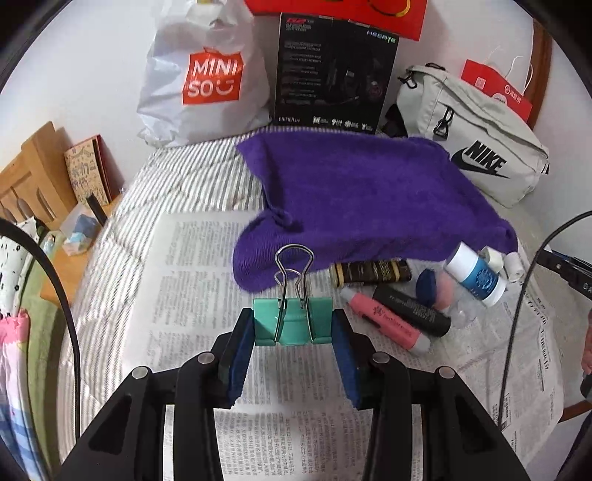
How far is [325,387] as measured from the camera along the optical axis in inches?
5.25

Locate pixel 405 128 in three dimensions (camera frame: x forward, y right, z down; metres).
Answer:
(0.395, 0.247, -0.282)

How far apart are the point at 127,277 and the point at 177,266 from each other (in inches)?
2.16

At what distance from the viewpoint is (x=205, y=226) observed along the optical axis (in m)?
0.21

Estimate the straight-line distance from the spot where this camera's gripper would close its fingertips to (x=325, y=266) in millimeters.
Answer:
67

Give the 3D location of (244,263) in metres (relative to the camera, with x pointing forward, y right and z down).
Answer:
(0.172, -0.037, 0.005)

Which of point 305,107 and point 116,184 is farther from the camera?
point 116,184

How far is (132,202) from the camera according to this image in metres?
0.23

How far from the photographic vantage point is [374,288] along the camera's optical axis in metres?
0.18

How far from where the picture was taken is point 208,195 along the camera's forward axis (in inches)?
9.40

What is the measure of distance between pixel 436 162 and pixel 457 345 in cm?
30.8

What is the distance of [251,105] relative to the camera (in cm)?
32.4

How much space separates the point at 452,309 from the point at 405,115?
1.333 feet

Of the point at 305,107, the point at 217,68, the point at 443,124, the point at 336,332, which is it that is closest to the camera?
the point at 336,332

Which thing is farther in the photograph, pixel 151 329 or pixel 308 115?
pixel 308 115

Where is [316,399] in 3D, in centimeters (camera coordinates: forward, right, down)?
(12.9, 1.6, 9.4)

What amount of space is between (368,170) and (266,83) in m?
0.24

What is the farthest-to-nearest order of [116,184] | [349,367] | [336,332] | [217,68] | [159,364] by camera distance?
1. [116,184]
2. [217,68]
3. [159,364]
4. [336,332]
5. [349,367]

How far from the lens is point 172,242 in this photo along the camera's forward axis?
7.68 inches

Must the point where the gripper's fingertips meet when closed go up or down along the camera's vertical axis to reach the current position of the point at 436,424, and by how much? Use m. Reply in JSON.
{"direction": "down", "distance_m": 0.017}

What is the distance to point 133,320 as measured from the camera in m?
0.15

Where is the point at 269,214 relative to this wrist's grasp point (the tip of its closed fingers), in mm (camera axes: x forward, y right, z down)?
(33, -17, -65)

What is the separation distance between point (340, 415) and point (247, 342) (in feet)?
0.29

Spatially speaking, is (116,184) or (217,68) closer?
(217,68)

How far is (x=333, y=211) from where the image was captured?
217 millimetres

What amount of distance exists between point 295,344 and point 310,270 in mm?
82

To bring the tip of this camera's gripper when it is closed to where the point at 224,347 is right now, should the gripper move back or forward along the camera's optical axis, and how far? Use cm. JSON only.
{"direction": "back", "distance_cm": 4.8}
